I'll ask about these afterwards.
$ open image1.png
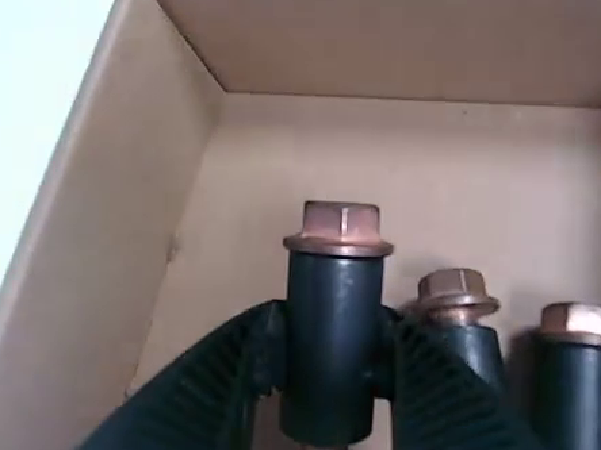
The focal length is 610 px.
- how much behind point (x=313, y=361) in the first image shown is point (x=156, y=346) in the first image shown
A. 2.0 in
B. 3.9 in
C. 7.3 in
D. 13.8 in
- A
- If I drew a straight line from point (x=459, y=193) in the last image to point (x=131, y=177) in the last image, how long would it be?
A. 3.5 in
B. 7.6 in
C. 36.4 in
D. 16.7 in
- A
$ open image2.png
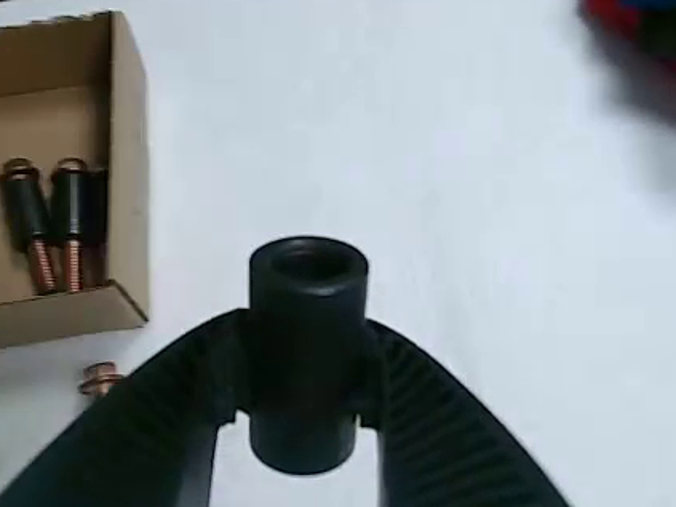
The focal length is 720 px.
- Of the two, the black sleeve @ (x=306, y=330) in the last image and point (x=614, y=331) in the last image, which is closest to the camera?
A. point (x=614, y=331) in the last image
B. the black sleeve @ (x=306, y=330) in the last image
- B
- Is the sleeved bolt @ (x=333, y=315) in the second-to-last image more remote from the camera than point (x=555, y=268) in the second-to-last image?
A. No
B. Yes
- A
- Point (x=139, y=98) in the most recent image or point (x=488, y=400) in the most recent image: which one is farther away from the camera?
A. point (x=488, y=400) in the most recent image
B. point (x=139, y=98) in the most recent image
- B
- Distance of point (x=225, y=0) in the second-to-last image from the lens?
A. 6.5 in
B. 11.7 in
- A
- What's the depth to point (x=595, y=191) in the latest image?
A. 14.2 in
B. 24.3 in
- A
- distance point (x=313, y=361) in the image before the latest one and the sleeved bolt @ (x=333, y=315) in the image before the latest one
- 0.4 in.
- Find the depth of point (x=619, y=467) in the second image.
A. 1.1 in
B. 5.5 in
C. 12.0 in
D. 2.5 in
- C
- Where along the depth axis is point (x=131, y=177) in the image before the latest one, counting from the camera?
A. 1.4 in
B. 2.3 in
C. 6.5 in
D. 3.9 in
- C
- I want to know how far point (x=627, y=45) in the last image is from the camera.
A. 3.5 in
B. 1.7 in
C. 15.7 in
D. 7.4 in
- C
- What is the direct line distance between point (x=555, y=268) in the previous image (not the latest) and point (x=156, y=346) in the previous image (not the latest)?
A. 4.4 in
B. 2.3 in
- A
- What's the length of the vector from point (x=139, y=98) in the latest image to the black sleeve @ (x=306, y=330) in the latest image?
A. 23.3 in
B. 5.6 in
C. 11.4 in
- C
